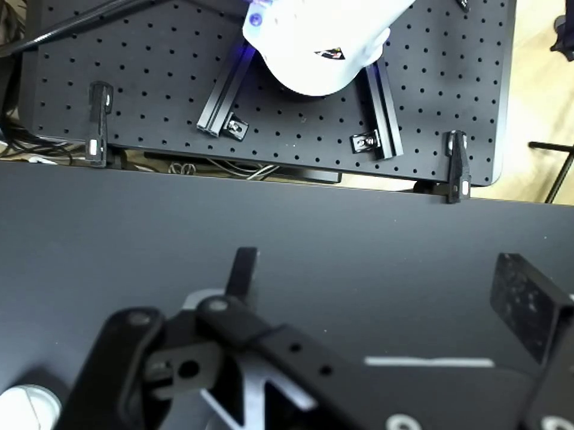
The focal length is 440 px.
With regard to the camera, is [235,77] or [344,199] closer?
[235,77]

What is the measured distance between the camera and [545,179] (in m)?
1.502

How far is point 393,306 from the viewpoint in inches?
25.77

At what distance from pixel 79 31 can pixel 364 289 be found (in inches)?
20.51

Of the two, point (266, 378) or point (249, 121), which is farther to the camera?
point (249, 121)

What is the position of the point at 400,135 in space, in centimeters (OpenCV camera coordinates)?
(16.8, -11.7, 64.2)

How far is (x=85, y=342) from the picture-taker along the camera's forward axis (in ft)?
1.908

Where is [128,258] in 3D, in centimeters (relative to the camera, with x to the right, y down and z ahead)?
(-21.1, 5.8, 58.8)

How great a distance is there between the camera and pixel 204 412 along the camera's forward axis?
1.999 feet

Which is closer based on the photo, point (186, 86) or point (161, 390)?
point (161, 390)

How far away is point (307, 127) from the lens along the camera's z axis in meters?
0.622

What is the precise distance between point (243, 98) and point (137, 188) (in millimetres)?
189

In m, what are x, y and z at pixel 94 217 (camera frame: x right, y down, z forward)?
(-0.251, 0.004, 0.579)

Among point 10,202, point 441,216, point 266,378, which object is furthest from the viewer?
point 441,216

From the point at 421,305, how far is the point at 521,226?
0.206 meters

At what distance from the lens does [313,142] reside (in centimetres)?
62.4

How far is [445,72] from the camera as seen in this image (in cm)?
65.3

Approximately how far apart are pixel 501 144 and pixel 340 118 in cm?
25.8

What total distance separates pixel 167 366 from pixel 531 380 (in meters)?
0.083

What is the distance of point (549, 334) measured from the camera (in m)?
0.125

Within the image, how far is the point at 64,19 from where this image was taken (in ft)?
1.869

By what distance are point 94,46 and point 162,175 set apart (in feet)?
0.609

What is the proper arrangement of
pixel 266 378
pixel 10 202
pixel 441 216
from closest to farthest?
1. pixel 266 378
2. pixel 10 202
3. pixel 441 216
